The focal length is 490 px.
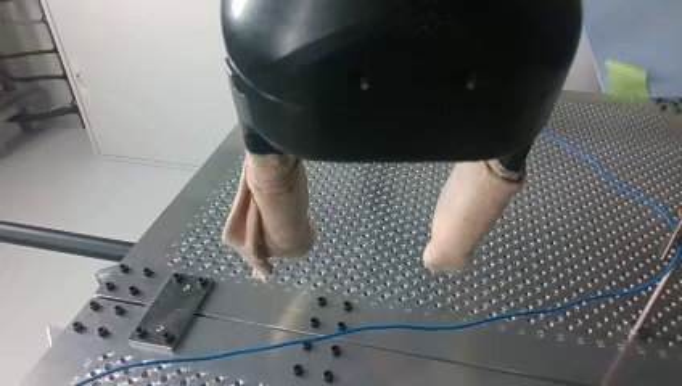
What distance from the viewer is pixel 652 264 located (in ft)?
1.993

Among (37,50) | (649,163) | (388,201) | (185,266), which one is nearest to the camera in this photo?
(185,266)

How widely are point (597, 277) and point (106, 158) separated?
202.8 cm

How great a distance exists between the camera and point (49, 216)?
178.4 cm

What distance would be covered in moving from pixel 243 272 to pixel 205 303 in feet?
0.194

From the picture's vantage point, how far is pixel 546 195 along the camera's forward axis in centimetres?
72.9

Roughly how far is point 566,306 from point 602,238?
0.152m

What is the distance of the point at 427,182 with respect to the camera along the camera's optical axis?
0.750 m

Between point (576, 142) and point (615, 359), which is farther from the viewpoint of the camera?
point (576, 142)

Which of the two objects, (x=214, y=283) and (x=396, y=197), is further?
(x=396, y=197)

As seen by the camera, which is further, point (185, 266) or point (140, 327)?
point (185, 266)

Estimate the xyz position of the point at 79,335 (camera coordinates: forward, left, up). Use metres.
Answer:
(0.506, 0.275, -0.131)

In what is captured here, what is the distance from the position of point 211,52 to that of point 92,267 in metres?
0.837

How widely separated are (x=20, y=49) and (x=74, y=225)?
845 mm

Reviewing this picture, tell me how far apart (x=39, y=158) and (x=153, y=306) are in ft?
6.387

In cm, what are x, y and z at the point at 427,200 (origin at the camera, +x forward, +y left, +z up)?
(71.4, -11.8, 1.2)

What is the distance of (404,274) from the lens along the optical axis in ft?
1.924

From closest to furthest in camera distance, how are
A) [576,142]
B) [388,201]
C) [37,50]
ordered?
[388,201] < [576,142] < [37,50]

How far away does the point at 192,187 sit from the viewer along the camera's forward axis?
720 mm

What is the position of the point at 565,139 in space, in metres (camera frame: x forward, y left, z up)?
(0.865, -0.386, 0.122)

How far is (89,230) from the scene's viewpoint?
1.723m

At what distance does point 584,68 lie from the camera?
1.217m

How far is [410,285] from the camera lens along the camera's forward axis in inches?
22.46
